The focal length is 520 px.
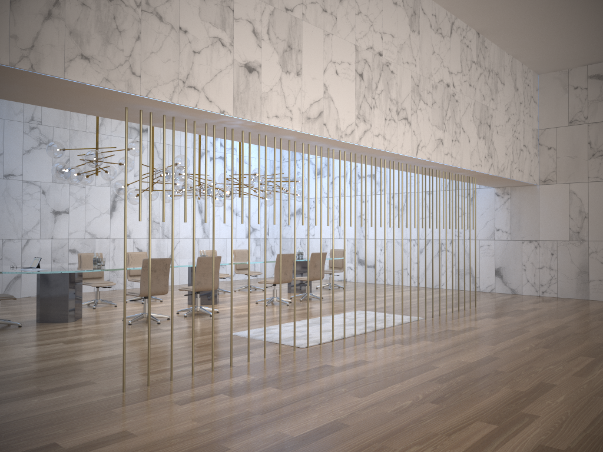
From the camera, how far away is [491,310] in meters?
9.45

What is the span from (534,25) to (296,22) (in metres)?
5.38

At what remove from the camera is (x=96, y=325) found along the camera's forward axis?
773 cm

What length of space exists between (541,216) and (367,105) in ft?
22.4

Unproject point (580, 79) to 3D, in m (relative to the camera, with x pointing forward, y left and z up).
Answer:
(11.22, -6.00, 3.16)

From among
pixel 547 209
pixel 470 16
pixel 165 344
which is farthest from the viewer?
pixel 547 209

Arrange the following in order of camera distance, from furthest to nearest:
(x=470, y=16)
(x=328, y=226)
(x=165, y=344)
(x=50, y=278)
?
1. (x=328, y=226)
2. (x=470, y=16)
3. (x=50, y=278)
4. (x=165, y=344)

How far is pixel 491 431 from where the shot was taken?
3.61 metres

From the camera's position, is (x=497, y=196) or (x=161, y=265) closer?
(x=161, y=265)

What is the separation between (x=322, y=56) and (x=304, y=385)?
369 centimetres

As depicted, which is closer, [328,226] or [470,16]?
[470,16]

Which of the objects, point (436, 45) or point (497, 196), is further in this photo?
point (497, 196)

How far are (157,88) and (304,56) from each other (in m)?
2.02

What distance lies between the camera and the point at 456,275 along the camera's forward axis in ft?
42.8

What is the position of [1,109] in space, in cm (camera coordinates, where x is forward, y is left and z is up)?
(1085, 623, 242)

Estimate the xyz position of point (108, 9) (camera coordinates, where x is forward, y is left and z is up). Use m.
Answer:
(4.11, 1.52, 1.70)

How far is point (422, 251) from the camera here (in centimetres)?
1368

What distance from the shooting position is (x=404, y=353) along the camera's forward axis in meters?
5.98

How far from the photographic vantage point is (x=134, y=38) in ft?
14.0

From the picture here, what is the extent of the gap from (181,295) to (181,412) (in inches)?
313

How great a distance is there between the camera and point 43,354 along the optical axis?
5.86 metres

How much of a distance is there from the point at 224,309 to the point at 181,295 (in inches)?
101

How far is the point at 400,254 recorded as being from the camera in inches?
556
